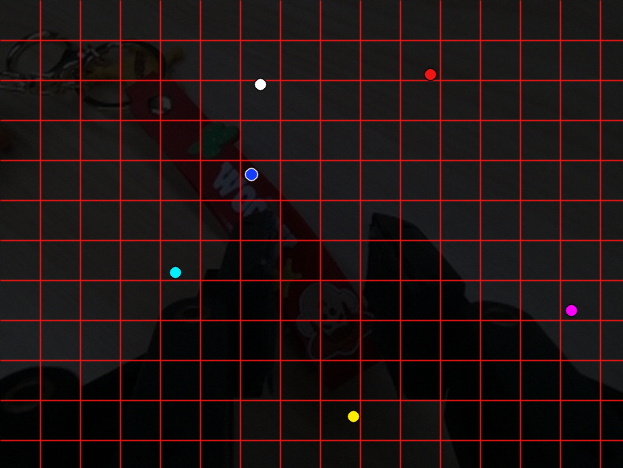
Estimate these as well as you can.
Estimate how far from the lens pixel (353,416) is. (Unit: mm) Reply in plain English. About 108 mm.
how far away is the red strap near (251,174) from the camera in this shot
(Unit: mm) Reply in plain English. It's roughly 105 mm from the lens.
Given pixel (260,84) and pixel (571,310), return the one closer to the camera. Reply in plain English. Pretty sure it's pixel (571,310).
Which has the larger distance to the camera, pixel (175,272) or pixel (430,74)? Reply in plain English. pixel (430,74)
